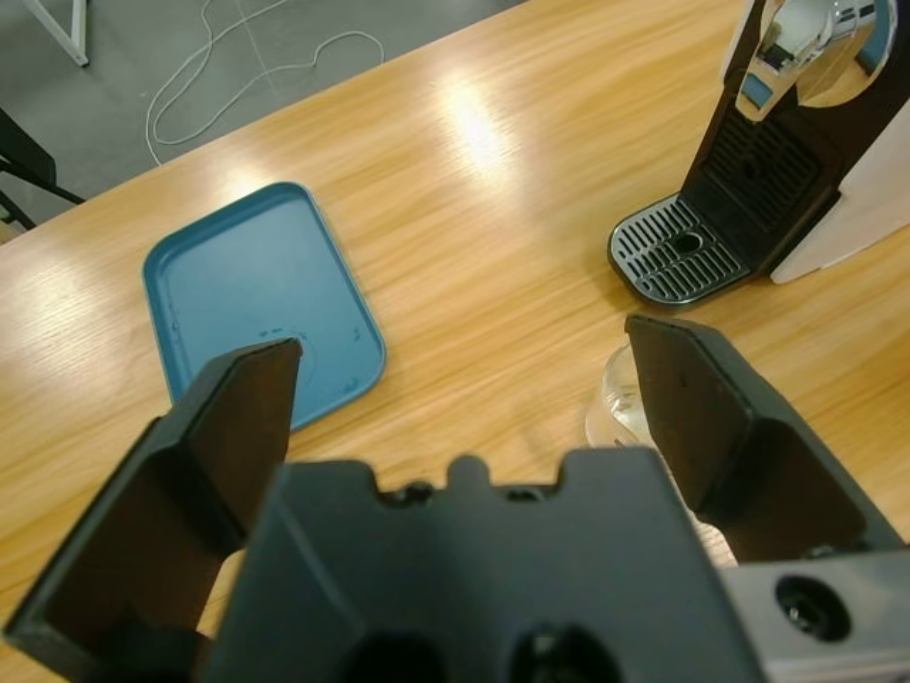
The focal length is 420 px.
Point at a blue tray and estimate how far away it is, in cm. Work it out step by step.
Pixel: (253, 273)
Endpoints: (164, 366), (348, 274)
Apparent size = sqrt((348 - 164)^2 + (366 - 274)^2) = 206 px
Real size ≈ 17.0 cm
Distance = focal length * real size / apparent size = 420 * 17.0 / 206 = 34.7 cm
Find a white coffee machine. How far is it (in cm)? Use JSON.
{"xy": [794, 184], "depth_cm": 23.5}
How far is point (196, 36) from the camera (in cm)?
184.0
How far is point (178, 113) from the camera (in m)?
1.662
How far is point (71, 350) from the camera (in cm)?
37.6
